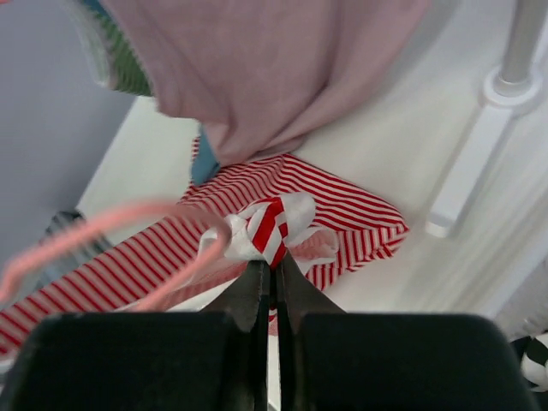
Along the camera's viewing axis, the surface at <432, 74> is 42.6 cm out.
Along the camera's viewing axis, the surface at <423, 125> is 41.8 cm out.
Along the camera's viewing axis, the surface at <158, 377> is 3.1 cm out.
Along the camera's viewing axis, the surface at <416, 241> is 39.6 cm out.
